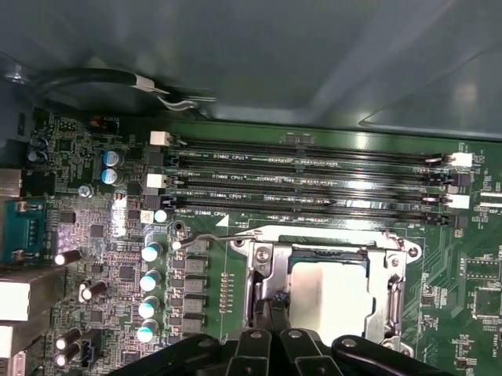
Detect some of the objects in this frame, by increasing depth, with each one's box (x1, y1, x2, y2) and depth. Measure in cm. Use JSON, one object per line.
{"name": "black cable", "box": [31, 68, 182, 124], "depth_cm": 10.3}
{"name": "silver cylindrical capacitor", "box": [54, 343, 80, 367], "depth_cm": 15.1}
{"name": "silver cylindrical capacitor", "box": [54, 250, 82, 266], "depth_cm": 15.5}
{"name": "silver cylindrical capacitor", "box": [103, 150, 125, 168], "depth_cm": 15.6}
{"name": "silver cylindrical capacitor", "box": [101, 168, 123, 186], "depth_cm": 15.6}
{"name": "silver cylindrical capacitor", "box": [141, 242, 163, 262], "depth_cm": 15.7}
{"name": "silver cylindrical capacitor", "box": [138, 296, 160, 319], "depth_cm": 15.7}
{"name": "silver cylindrical capacitor", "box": [140, 269, 162, 292], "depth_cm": 15.7}
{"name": "silver cylindrical capacitor", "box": [56, 327, 82, 350], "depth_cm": 15.7}
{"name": "silver cylindrical capacitor", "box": [154, 209, 168, 222], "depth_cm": 15.8}
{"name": "silver cylindrical capacitor", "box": [136, 319, 158, 343], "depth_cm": 15.8}
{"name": "silver cylindrical capacitor", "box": [29, 136, 49, 151], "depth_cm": 15.9}
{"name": "silver cylindrical capacitor", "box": [27, 150, 49, 164], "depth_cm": 16.0}
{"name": "silver cylindrical capacitor", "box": [82, 280, 107, 301], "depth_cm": 16.1}
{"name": "silver cylindrical capacitor", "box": [78, 184, 94, 198], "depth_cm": 16.2}
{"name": "black memory slot", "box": [186, 139, 442, 166], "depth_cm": 16.3}
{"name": "green motherboard", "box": [34, 114, 502, 376], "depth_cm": 16.5}
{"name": "black memory slot", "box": [176, 198, 427, 222], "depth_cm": 16.6}

